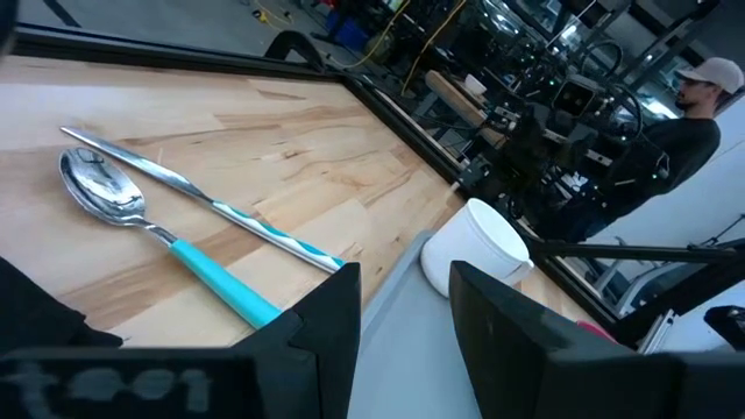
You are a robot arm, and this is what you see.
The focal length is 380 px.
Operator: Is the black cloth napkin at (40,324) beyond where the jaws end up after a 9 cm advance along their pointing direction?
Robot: No.
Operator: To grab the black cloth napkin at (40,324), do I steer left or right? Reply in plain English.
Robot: To grasp the black cloth napkin at (40,324), the jaws have to slide left.
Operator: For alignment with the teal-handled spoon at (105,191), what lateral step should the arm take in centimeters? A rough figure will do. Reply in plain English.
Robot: In the left-right direction, the teal-handled spoon at (105,191) is displaced from the claw by 18 cm left.
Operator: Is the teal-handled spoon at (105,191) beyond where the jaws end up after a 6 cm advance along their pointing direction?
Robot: Yes.
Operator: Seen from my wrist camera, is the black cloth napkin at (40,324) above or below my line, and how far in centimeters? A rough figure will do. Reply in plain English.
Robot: In the gripper's frame, the black cloth napkin at (40,324) sits relative to its pointing line, up or down, at 5 cm down.
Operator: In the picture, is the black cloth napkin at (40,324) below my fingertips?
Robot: Yes.
